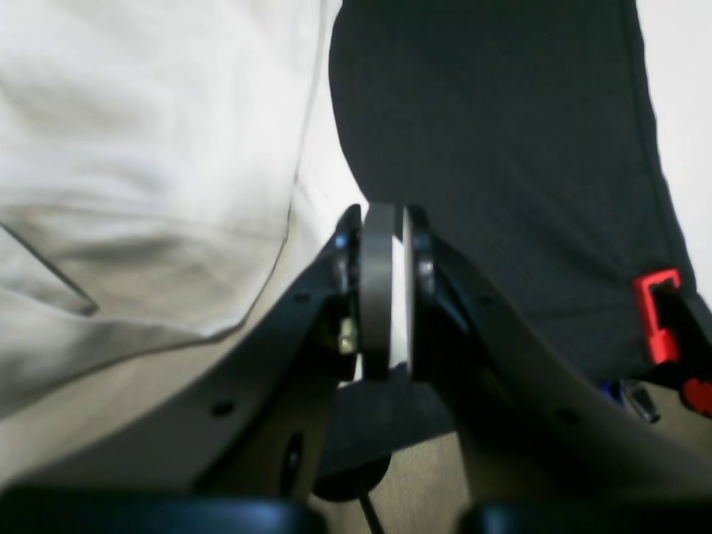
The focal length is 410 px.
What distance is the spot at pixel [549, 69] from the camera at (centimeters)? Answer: 23.6 centimeters
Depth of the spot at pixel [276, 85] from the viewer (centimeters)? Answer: 19.8 centimeters
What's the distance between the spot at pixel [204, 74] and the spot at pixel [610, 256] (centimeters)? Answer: 24.7 centimeters
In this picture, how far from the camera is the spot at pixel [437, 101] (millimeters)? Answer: 220 millimeters
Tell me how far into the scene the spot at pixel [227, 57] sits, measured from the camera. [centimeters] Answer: 19.5 centimeters
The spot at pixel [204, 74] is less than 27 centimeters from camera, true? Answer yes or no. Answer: yes
